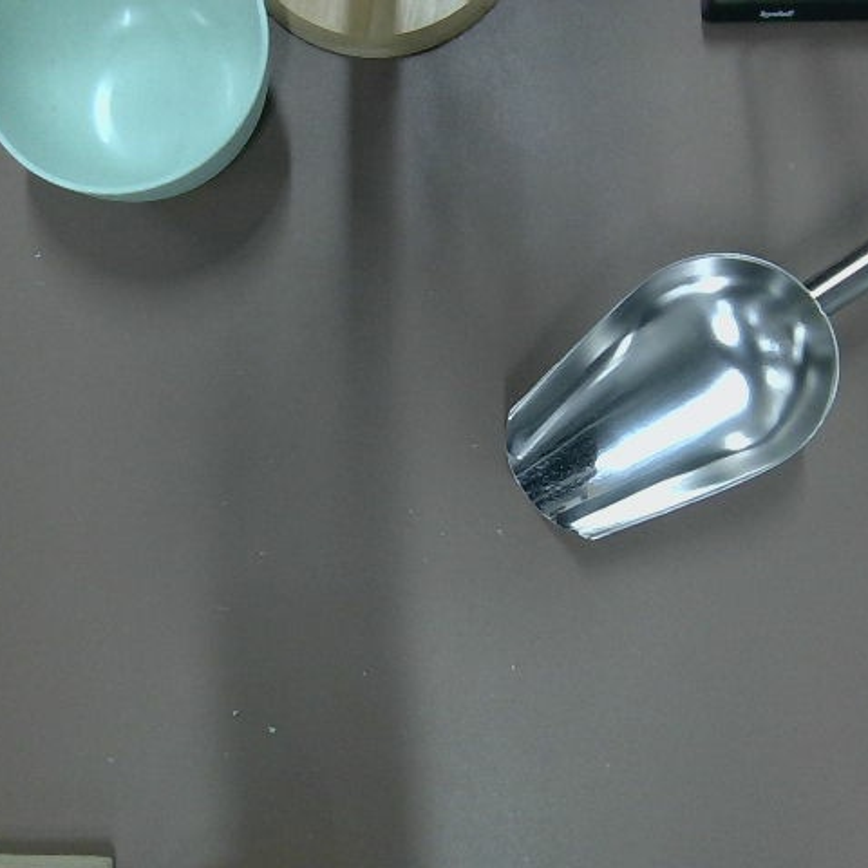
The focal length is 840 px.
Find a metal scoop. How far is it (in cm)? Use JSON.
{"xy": [700, 384], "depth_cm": 37.4}
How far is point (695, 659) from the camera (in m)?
0.388
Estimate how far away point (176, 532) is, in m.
0.409
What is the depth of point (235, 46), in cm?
40.8
